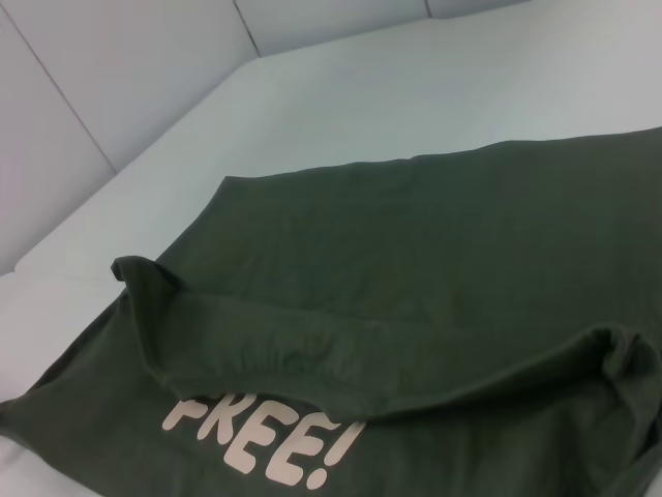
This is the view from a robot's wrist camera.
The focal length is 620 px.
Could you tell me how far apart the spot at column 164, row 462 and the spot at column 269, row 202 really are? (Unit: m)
0.331 meters
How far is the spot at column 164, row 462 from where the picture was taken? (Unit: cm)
43.6 centimeters
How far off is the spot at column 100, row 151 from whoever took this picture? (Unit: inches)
38.7 inches
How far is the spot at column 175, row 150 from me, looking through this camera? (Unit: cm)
97.1 centimeters
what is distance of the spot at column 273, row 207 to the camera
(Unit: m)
0.683 meters
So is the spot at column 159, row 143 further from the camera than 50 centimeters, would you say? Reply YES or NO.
YES
